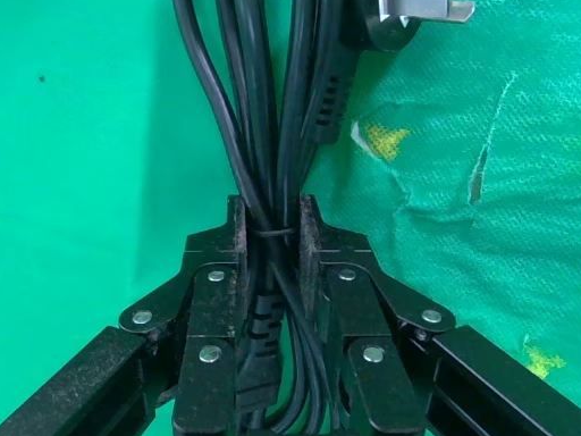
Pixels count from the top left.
I need to know: is the surface at 27,168 over 25 centimetres from the camera? (Y/N)
N

What's the distance from my viewpoint to the surface at 417,226?
Roughly 17.0 centimetres.

The surface at 472,270 — depth?
17.0 centimetres, roughly.

What distance separates the surface at 0,165 from the camera?
Depth: 19.0 centimetres.

How much distance separates the camera from the surface at 216,414?
7.9 centimetres from the camera.

Judging from the image, how far is the surface at 323,25 from the surface at 472,270?
Around 9.3 centimetres, point to point.

camera to the surface at 323,25 longer than camera to the surface at 89,154? (Y/N)
N

